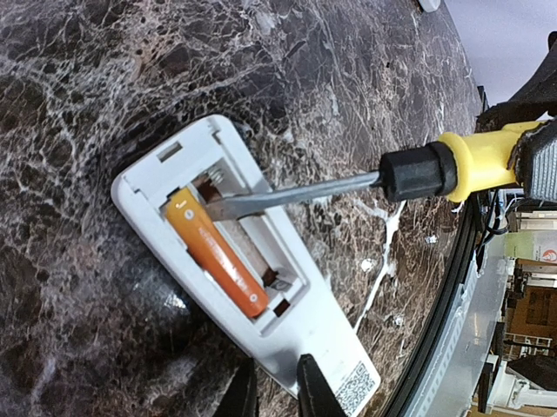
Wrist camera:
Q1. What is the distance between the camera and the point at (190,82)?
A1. Approximately 3.5 in.

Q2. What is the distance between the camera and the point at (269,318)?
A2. Approximately 3.4 in.

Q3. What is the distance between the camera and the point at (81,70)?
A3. Approximately 2.7 in.

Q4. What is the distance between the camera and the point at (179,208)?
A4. Approximately 2.8 in.

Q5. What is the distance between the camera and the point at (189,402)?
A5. Approximately 3.5 in.

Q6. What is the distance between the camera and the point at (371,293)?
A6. Approximately 6.2 in.

